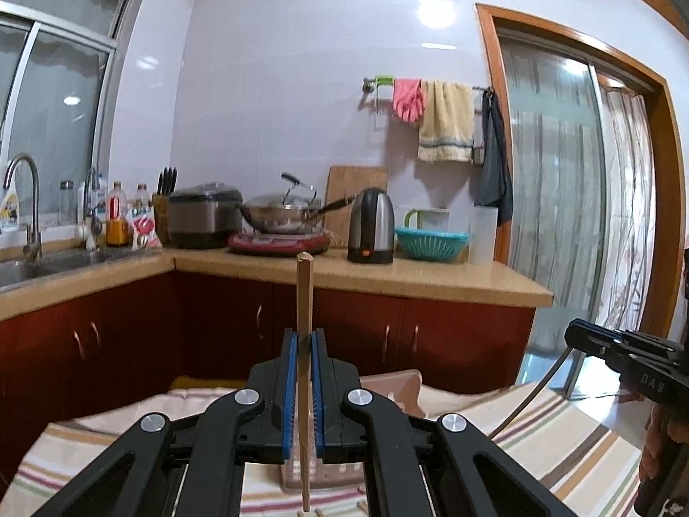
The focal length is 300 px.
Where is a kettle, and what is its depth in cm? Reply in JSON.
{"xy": [370, 241], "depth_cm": 87.0}
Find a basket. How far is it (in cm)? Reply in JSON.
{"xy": [419, 243], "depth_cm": 96.6}
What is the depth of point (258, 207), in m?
1.00
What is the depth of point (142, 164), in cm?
136.2
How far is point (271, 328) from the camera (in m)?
0.85
